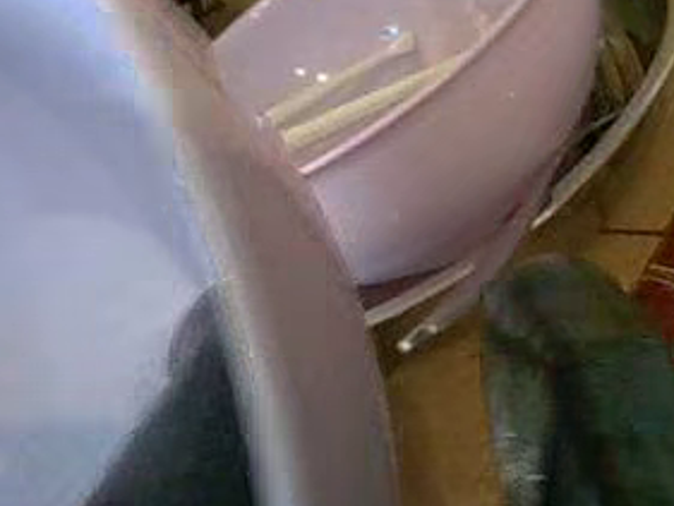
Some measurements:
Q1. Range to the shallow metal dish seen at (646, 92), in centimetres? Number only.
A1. 21.8

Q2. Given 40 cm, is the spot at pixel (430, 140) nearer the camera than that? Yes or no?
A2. Yes

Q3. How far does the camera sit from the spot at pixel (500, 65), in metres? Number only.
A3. 0.210

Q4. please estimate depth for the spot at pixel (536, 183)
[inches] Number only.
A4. 9.1

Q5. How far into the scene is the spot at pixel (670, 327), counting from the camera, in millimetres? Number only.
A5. 216

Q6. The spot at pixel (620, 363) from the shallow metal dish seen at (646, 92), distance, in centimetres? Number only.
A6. 15.9

